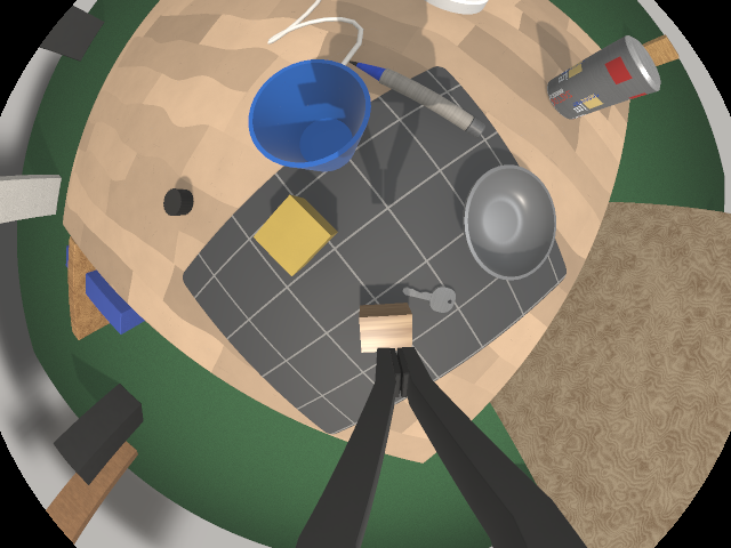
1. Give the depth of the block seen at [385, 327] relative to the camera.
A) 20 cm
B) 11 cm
A) 20 cm
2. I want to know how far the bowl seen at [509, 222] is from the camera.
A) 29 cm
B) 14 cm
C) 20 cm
C) 20 cm
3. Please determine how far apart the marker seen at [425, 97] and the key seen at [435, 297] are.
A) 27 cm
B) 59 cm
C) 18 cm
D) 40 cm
C) 18 cm
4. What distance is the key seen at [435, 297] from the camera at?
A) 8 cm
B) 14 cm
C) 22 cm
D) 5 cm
C) 22 cm
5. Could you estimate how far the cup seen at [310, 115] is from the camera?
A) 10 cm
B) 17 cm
B) 17 cm
